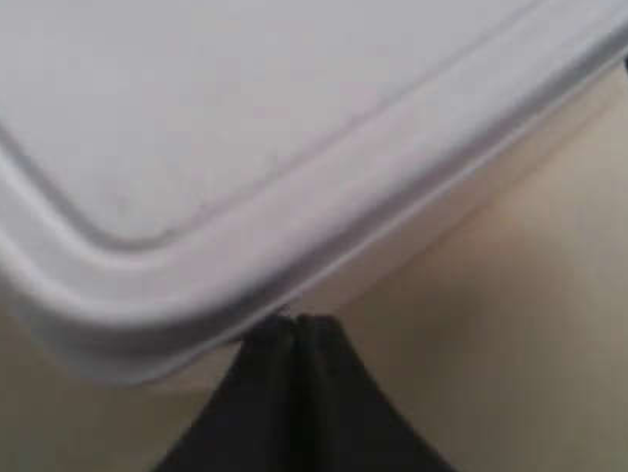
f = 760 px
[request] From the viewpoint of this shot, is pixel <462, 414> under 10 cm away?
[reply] No
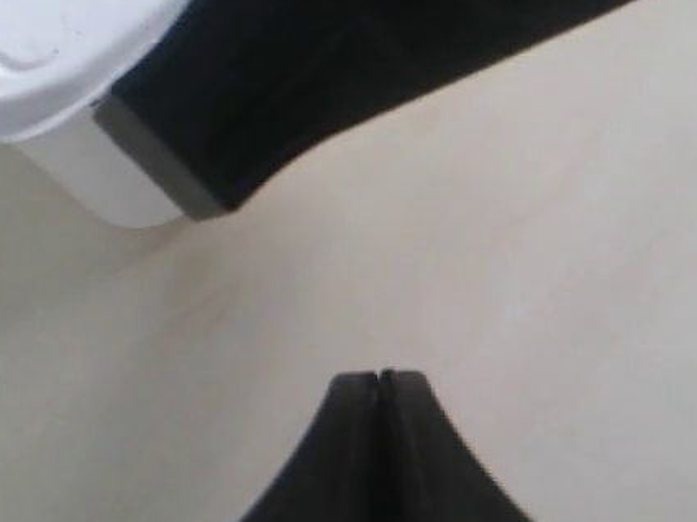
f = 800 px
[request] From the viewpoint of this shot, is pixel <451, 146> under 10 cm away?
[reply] No
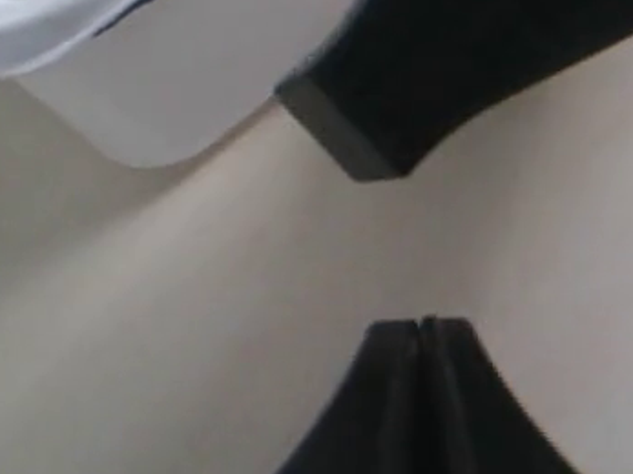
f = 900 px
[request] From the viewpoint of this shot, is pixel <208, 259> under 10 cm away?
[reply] No
